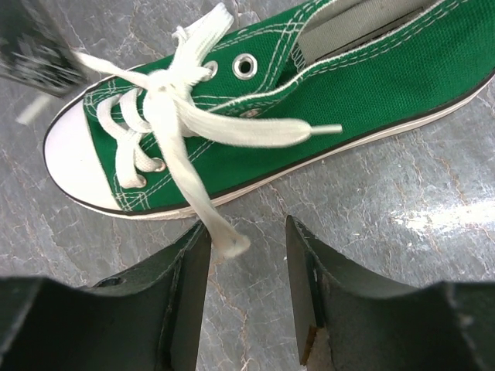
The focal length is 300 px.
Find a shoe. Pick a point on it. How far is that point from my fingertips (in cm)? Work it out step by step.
Where the fingertips would meet: pixel (248, 224), depth ≈ 14.9 cm
Shoe: pixel (237, 110), depth ≈ 11.8 cm
Ahead = object depth - fingertip depth = 11.8 - 14.9 = -3.1 cm
Right of the fingertips ≈ -0.4 cm
Down from the fingertips ≈ -4.8 cm
Distance = √(ahead² + right² + down²) = √((-3.1)² + (-0.4)² + (-4.8)²) = 5.7 cm
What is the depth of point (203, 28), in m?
0.122
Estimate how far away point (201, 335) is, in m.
0.216
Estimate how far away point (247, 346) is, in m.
0.205
